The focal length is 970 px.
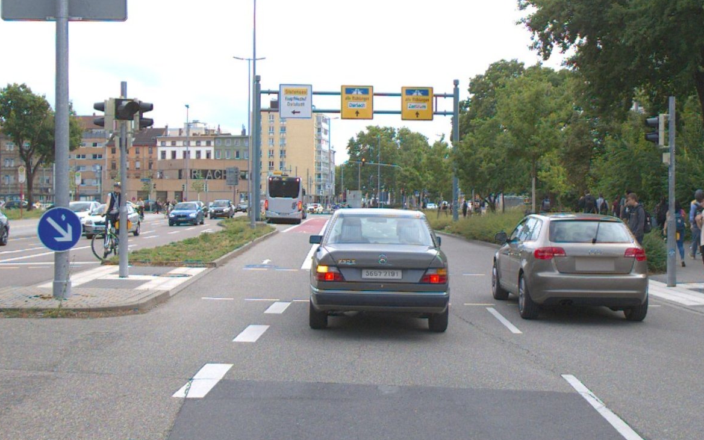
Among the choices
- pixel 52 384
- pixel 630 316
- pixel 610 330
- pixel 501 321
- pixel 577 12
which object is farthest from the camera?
pixel 577 12

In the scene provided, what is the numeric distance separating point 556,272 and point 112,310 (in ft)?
18.9

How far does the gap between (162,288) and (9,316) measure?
11.3 ft

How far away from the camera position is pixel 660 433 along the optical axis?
6636 mm

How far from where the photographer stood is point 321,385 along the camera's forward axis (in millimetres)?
8106

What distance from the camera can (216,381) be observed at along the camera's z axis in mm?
8163

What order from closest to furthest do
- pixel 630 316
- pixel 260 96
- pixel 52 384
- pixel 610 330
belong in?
pixel 52 384, pixel 610 330, pixel 630 316, pixel 260 96

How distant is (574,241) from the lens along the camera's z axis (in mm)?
12665

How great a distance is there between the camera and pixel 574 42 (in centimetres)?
4167

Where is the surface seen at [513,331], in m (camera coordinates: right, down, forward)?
(2.01, 1.31, 11.99)

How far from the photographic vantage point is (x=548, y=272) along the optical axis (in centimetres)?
1273

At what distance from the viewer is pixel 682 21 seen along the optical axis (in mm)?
35763

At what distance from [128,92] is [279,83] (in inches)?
1314

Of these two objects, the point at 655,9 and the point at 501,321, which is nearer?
the point at 501,321

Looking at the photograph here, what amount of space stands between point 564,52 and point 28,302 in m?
33.7

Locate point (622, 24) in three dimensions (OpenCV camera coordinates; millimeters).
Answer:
(11255, -7744, 39895)

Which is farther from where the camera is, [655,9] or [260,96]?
[260,96]

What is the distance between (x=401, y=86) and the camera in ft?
172

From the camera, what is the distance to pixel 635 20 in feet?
123

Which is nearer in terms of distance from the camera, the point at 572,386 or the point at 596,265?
the point at 572,386

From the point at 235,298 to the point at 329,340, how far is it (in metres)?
4.66

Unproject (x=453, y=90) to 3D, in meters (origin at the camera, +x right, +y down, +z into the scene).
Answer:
(5.50, -6.68, 52.41)

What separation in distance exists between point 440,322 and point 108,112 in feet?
29.8
